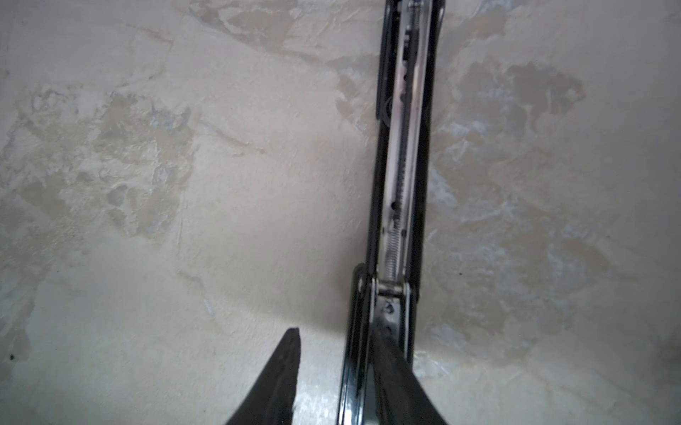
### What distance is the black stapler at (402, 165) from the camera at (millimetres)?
It's 112 millimeters away.

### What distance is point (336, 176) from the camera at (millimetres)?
It's 134 millimeters away.

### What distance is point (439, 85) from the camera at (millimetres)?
It's 132 millimeters away.

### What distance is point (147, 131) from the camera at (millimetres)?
It's 151 millimeters away.

